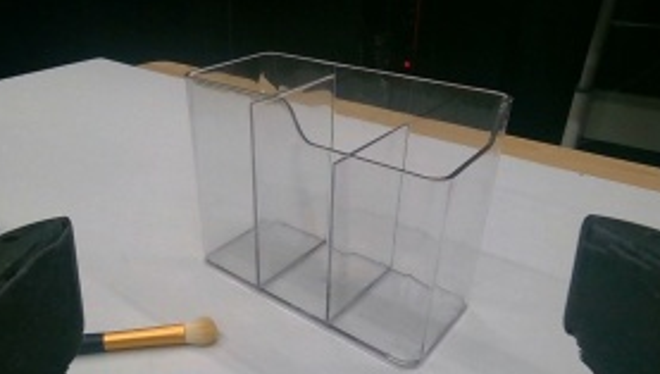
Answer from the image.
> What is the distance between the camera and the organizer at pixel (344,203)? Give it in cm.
Its depth is about 19.9 cm.
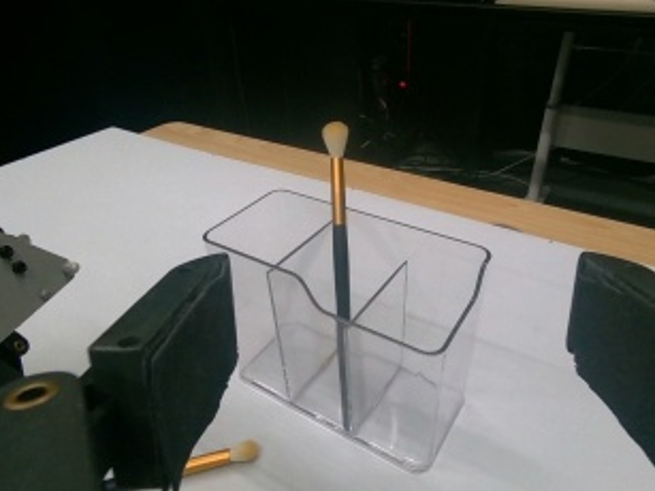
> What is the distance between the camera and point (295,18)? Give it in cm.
Its depth is about 157.0 cm.
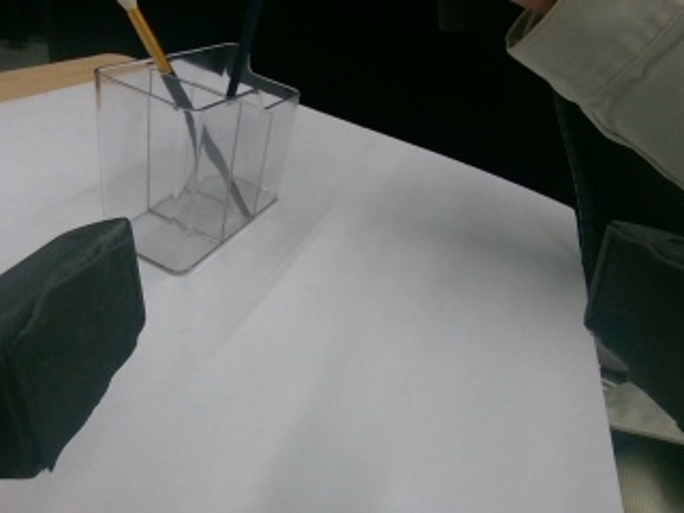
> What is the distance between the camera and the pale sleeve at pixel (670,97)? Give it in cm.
Its depth is about 29.3 cm.
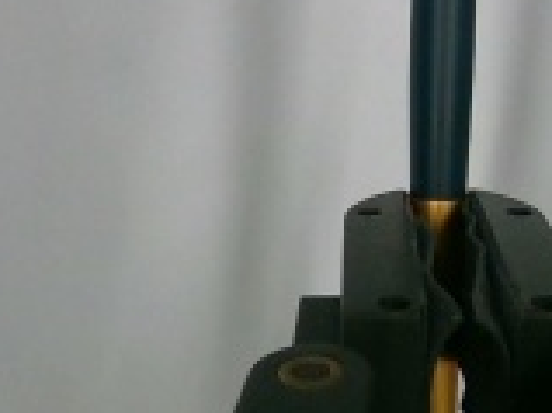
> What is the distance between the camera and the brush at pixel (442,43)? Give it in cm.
Its depth is about 9.1 cm.
